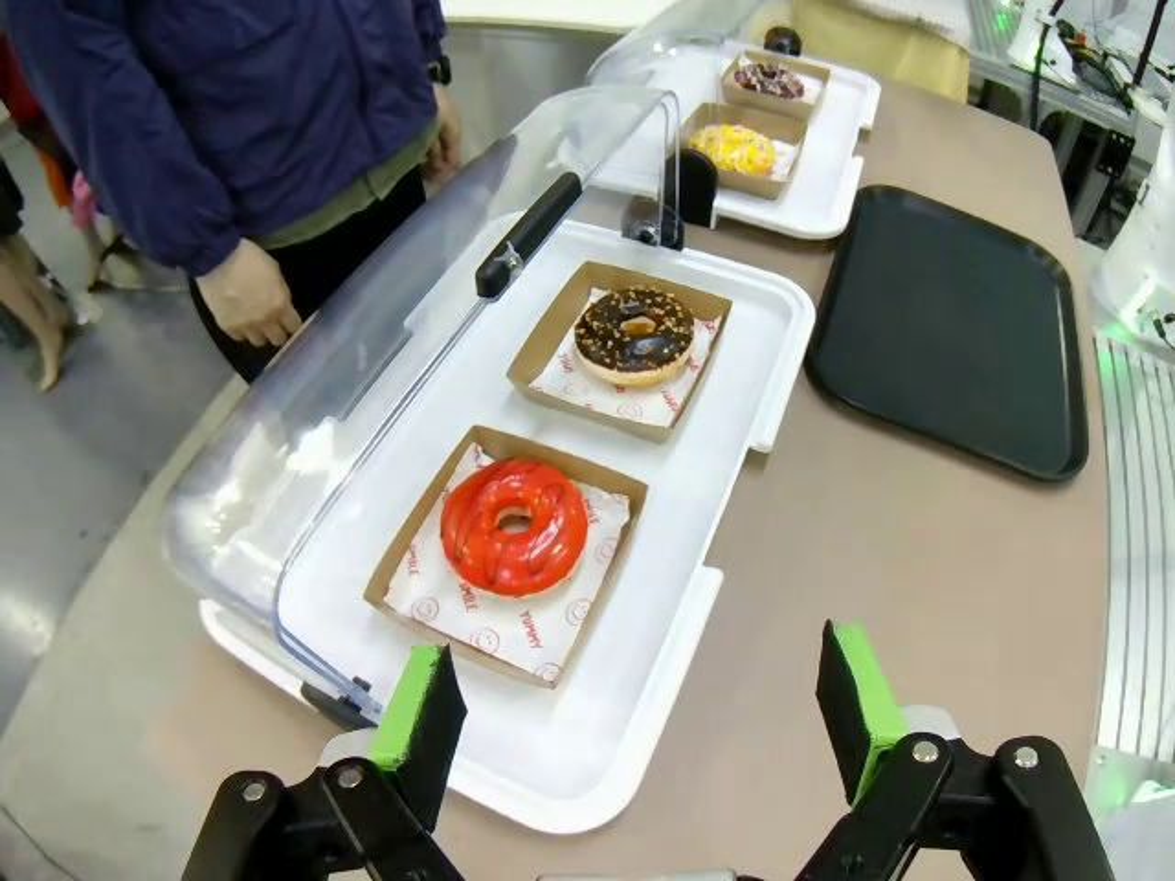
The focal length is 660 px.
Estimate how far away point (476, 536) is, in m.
0.396
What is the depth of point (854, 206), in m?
0.639
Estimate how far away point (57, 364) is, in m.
1.814
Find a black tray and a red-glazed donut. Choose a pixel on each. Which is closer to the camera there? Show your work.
Black tray: at (944, 338), depth ≈ 53.5 cm
Red-glazed donut: at (507, 564), depth ≈ 39.0 cm
Compare the depths: 39.0 < 53.5
Closer: red-glazed donut
